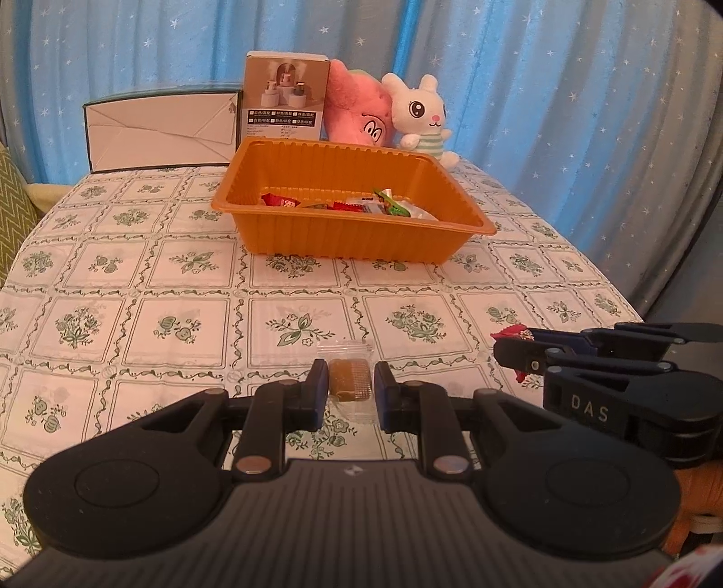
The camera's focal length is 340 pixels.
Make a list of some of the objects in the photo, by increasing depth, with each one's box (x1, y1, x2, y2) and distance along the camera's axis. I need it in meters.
- white box: [84, 87, 239, 172]; 0.440 m
- orange plastic basket: [211, 138, 496, 263]; 0.445 m
- brown cardboard box: [241, 51, 329, 140]; 0.465 m
- white rabbit plush toy: [381, 73, 460, 169]; 0.509 m
- pink plush toy: [324, 59, 394, 147]; 0.521 m

